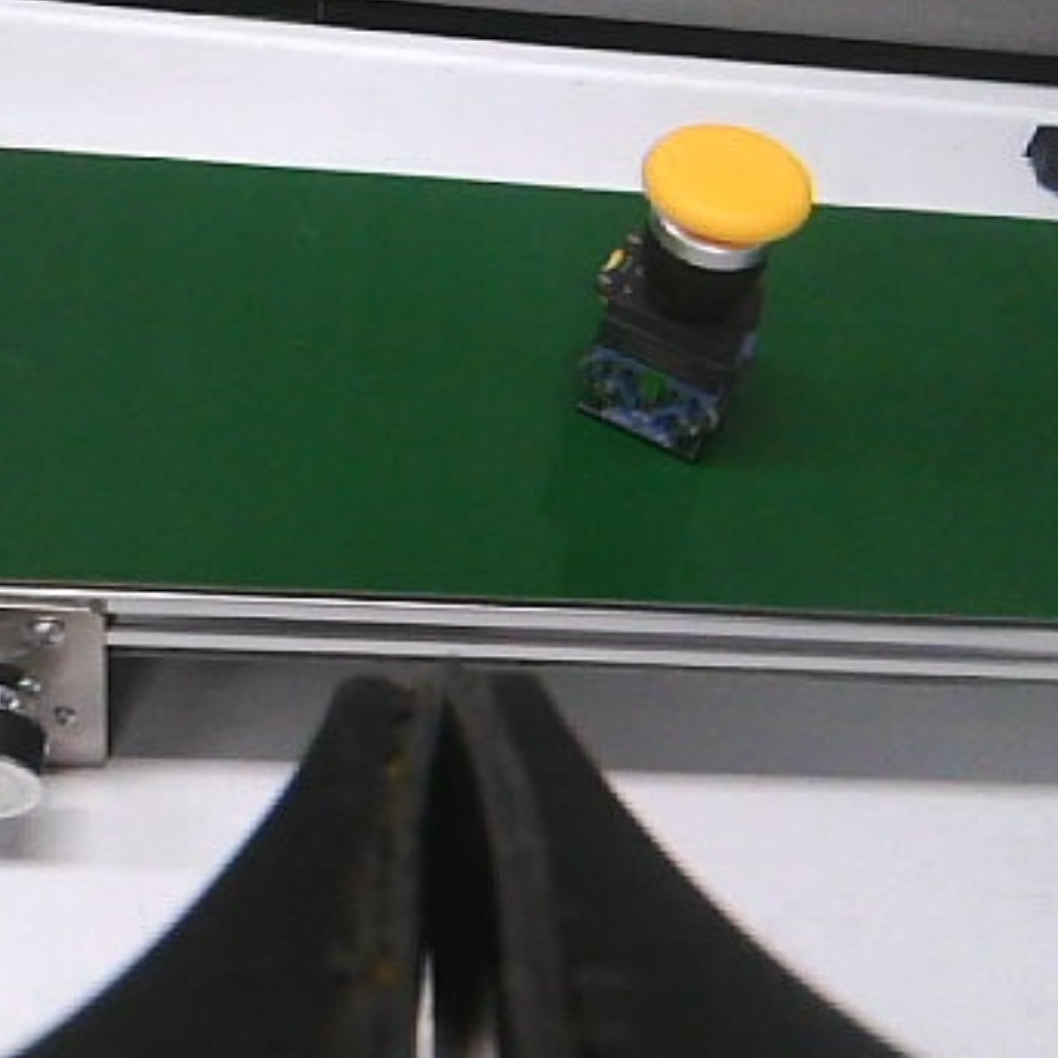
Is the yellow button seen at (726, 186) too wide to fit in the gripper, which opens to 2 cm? Yep
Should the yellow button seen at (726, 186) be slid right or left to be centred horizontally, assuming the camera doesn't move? left
